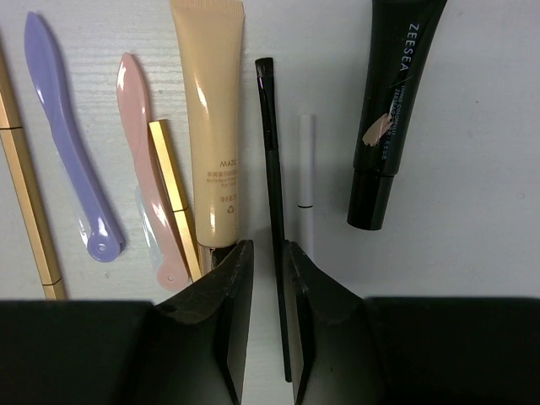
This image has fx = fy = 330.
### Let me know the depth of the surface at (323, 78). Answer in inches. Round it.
approx. 5in

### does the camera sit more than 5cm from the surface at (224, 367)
yes

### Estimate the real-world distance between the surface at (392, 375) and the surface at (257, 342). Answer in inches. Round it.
approx. 6in

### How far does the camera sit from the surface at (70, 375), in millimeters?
approx. 30mm

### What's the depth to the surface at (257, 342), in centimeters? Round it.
approx. 17cm

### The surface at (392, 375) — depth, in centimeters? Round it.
approx. 3cm

